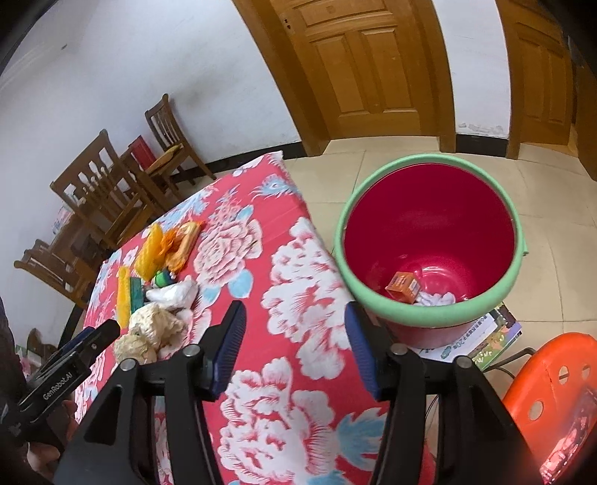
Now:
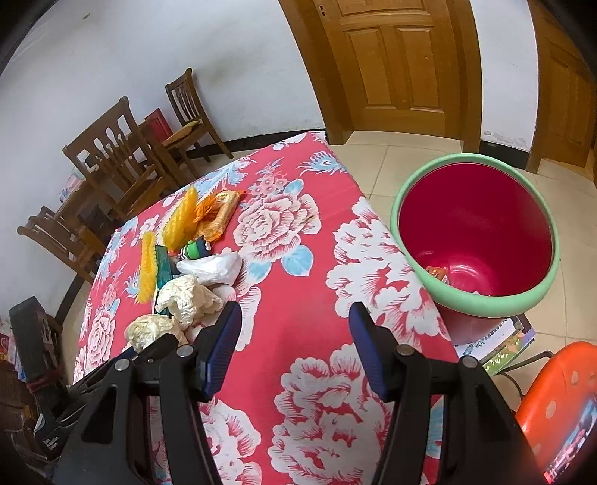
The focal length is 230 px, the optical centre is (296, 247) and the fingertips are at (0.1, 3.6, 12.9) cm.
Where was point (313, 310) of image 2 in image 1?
[250, 328]
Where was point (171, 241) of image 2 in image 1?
[143, 272]
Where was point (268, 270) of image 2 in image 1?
[217, 294]
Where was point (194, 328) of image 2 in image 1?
[163, 348]
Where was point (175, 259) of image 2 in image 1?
[147, 288]
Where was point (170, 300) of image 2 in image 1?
[136, 326]
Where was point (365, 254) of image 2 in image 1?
[297, 274]
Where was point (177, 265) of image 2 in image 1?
[146, 294]
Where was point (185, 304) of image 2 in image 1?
[146, 329]
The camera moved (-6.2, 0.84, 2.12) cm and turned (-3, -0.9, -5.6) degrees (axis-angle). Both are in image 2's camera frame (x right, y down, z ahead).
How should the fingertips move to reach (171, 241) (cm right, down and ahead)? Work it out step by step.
In image 1: (143, 272)
Lens distortion: too large to triangulate
Depth by eye ≈ 26.7 cm
Right of the camera ≈ -16.2 cm
Down from the camera ≈ -0.8 cm
Offset = (right, down, depth) - fingertips = (-16.2, -0.8, 26.7) - (0.1, 3.6, 12.9) = (-16.3, -4.4, 13.8) cm
Between the fingers? no
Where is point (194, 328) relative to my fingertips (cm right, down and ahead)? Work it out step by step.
In image 1: (163, 348)
Lens distortion: too large to triangulate
Depth by eye ≈ 21.5 cm
Right of the camera ≈ -10.8 cm
Down from the camera ≈ 8.5 cm
Offset = (right, down, depth) - fingertips = (-10.8, 8.5, 21.5) - (0.1, 3.6, 12.9) = (-10.9, 4.9, 8.6) cm
Between the fingers? no
